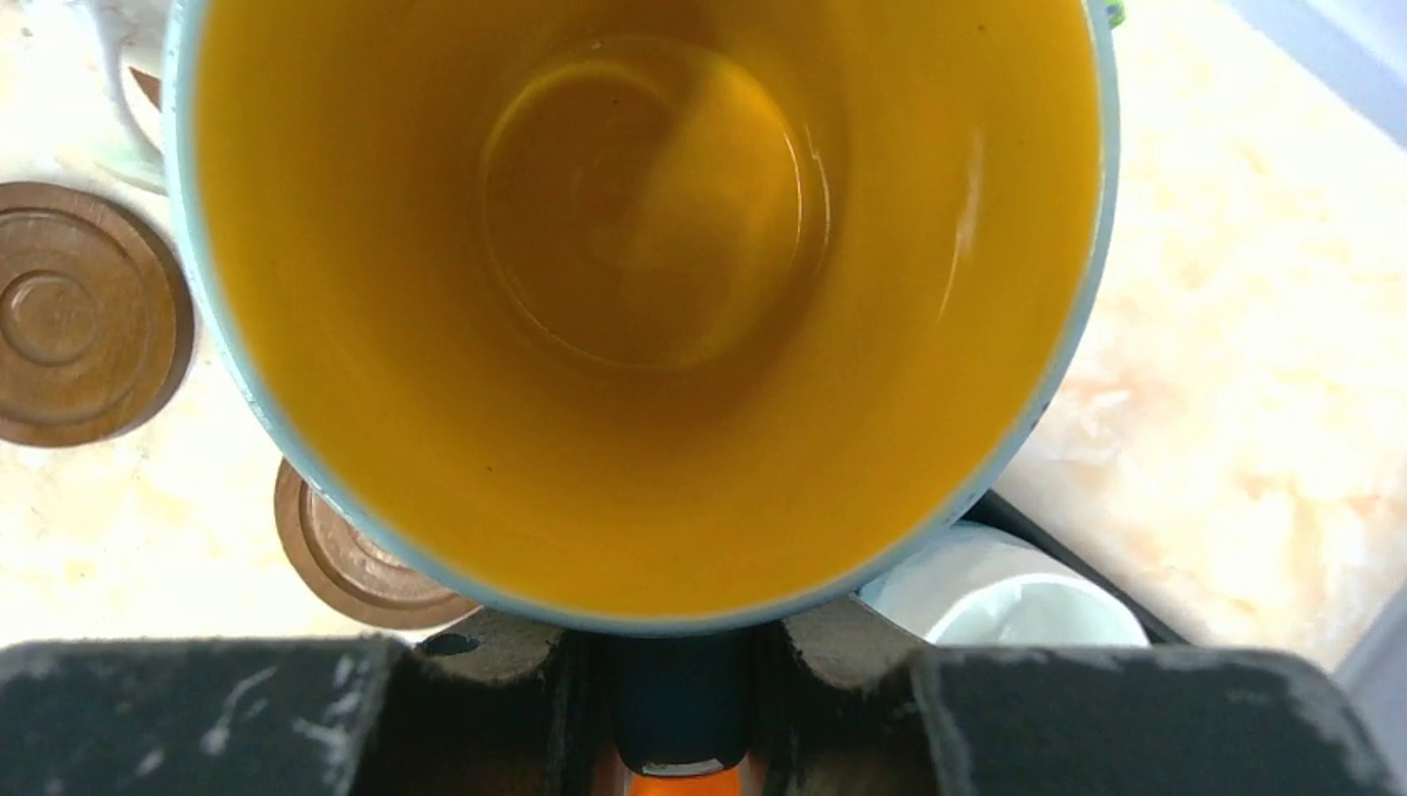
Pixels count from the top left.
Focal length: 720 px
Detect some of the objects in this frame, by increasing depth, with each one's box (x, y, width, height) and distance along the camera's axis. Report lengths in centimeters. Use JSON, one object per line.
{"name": "white cup", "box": [859, 522, 289, 125], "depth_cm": 24.6}
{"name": "brown wooden coaster", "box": [0, 182, 194, 266], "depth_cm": 30.0}
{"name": "brown wooden coaster", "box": [274, 461, 202, 169], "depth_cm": 31.6}

